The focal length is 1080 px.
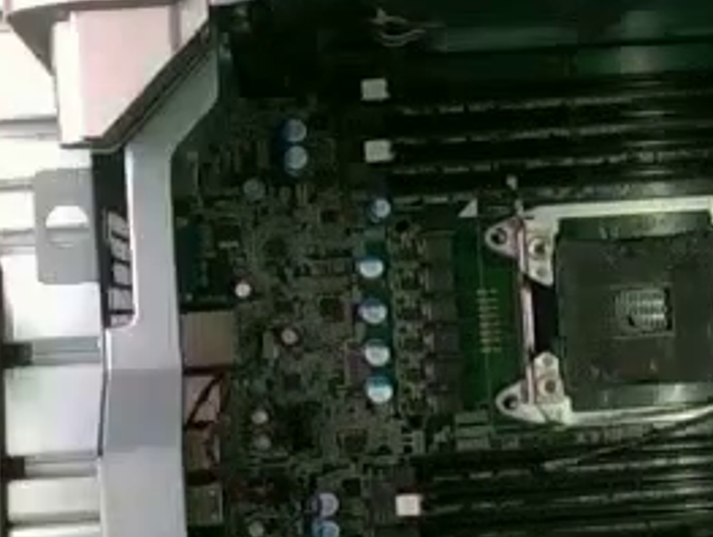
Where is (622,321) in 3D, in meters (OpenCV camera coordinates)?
(0.089, 0.018, 0.372)

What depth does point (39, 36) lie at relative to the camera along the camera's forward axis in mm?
224

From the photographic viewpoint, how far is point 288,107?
0.364 metres

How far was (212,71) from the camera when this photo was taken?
0.228 m

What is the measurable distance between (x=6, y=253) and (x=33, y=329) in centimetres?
2.9

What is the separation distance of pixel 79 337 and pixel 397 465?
119 mm

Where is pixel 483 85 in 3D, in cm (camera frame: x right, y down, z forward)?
(4.2, -6.2, 37.0)

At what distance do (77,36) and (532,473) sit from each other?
224mm

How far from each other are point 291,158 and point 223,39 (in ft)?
0.390

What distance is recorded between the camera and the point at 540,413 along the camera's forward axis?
36.9 cm

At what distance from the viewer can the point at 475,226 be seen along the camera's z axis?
369 millimetres

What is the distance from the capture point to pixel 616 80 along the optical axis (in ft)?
1.230

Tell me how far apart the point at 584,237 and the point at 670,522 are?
0.100m

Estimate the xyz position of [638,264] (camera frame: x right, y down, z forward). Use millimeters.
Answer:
(95, -1, 373)

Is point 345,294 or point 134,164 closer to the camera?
point 134,164

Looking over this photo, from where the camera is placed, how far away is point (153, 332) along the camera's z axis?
0.224 metres

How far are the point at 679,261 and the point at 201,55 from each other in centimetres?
20.9

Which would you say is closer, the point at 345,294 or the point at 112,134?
the point at 112,134

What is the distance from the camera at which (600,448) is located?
37.0cm

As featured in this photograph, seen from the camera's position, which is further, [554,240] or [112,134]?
[554,240]

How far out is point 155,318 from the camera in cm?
22.4
